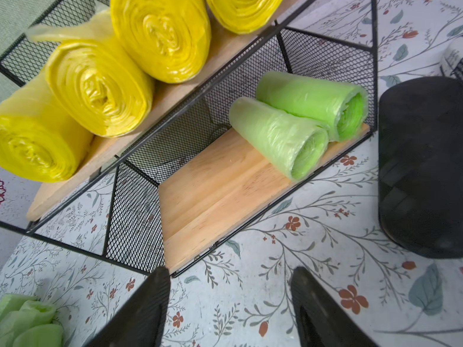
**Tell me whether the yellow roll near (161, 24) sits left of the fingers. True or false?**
true

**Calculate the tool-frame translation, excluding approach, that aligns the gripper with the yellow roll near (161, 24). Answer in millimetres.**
left by 35 millimetres; up by 103 millimetres

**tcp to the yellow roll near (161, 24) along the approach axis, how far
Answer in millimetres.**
57 millimetres

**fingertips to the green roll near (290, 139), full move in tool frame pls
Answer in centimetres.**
right by 6.0 centimetres; up by 2.0 centimetres; forward by 13.0 centimetres

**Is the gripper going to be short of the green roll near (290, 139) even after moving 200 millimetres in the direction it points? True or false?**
false

